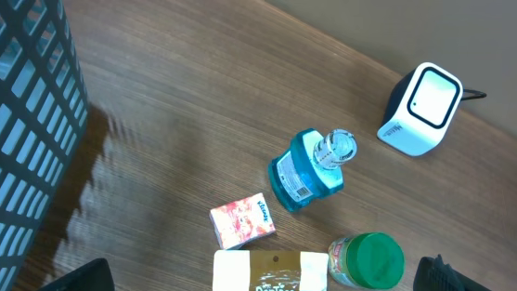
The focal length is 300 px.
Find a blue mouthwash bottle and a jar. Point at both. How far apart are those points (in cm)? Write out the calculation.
Blue mouthwash bottle: at (304, 170), depth: about 32.3 cm
Jar: at (367, 257), depth: about 35.2 cm
Offset in the image plane: about 12.7 cm
Depth offset = 35.2 - 32.3 = 2.9 cm
Total distance = sqrt(offset in the image plane^2 + depth offset^2) = sqrt(12.7^2 + 2.9^2) = 13.0 cm
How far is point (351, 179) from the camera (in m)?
0.474
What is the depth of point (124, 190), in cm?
38.3
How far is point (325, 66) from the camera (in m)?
0.529
